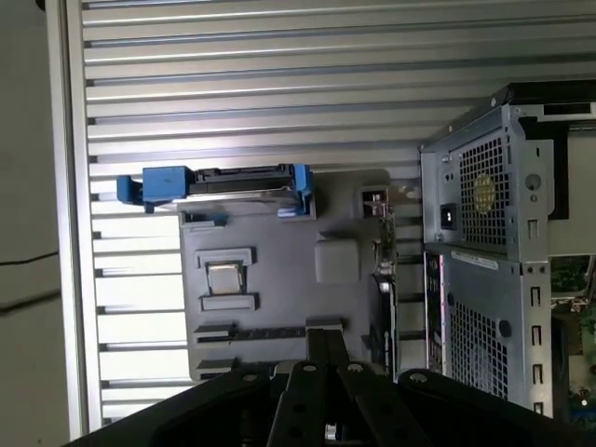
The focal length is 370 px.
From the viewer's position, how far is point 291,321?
37.2 cm

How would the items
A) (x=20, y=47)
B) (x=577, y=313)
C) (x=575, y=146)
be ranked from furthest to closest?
(x=20, y=47) > (x=577, y=313) > (x=575, y=146)

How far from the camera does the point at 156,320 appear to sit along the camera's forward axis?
38.2 centimetres

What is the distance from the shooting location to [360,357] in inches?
14.61

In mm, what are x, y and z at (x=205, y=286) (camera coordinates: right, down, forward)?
(-94, 60, 371)

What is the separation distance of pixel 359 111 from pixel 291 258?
6.53 inches

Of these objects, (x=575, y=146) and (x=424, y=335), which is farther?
(x=424, y=335)

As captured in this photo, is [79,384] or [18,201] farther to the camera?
[18,201]

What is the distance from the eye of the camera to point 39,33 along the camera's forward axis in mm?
1168

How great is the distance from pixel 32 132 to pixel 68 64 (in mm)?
1008

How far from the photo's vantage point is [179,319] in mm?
381

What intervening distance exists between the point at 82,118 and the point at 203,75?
135mm

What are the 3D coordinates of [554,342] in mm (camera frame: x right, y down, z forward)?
(158, 71, 225)

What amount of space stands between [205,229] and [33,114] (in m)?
1.161

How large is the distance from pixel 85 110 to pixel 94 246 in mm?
143

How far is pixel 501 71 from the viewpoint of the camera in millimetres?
371

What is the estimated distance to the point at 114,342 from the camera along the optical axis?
0.384 meters

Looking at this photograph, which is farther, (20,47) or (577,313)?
(20,47)

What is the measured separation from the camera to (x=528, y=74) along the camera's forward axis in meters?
0.370

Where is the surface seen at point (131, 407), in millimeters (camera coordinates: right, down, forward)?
(-176, 190, 383)

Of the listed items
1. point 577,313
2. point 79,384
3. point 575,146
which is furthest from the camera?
point 79,384

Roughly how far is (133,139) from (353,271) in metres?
0.280

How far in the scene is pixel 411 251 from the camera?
379mm
